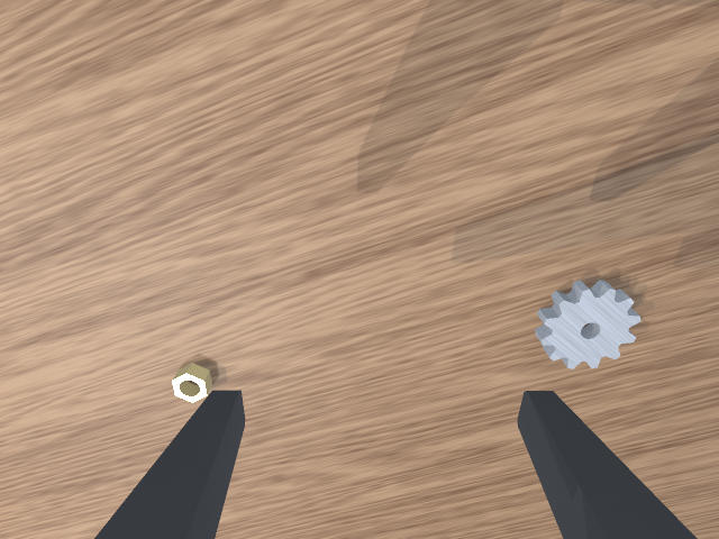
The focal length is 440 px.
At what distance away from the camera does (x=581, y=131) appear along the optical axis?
170 mm

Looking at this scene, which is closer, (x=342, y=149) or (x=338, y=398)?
(x=342, y=149)

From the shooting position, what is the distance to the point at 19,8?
0.507 ft

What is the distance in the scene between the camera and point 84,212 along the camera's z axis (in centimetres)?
18.6

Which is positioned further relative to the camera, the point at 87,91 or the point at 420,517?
the point at 420,517

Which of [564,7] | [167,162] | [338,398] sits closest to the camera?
[564,7]

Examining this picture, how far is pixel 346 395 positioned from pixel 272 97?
14.7cm

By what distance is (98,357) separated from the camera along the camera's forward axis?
0.218 m

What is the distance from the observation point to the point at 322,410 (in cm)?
23.1

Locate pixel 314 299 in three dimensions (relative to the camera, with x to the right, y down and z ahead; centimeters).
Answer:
(-2.1, 1.4, 20.3)

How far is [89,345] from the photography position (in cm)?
21.5

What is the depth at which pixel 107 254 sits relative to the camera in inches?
7.65

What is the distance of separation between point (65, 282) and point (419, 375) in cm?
17.3

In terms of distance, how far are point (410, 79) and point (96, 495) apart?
289 millimetres

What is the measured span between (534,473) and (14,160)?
29.8 cm

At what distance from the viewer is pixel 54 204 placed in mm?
185

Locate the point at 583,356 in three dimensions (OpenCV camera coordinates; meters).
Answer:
(0.105, 0.041, 0.204)
